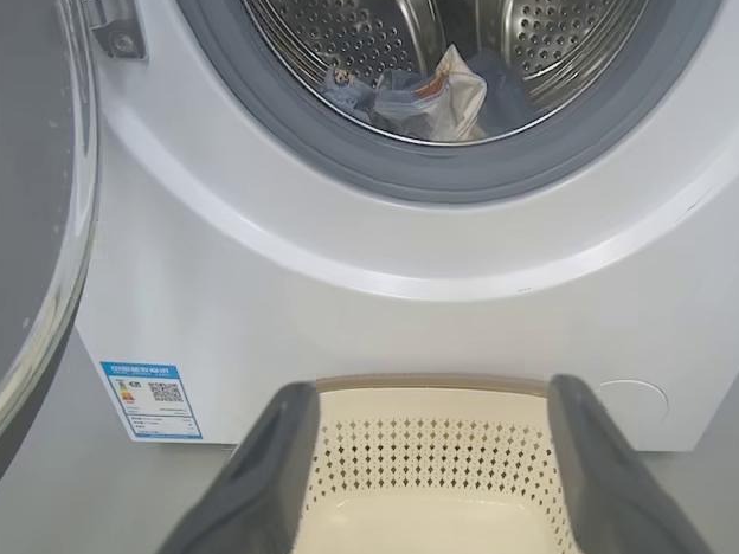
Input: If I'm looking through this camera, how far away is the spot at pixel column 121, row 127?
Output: Estimated at 0.381 meters.
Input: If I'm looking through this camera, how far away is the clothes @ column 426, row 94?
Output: Estimated at 0.445 meters.
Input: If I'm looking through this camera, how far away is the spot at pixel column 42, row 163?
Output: Estimated at 0.242 meters.
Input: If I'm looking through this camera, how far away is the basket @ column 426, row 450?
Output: Estimated at 0.518 meters.
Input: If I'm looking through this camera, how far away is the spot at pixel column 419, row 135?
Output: Estimated at 0.459 meters.
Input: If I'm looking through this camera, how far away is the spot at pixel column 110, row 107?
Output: Estimated at 0.376 meters.
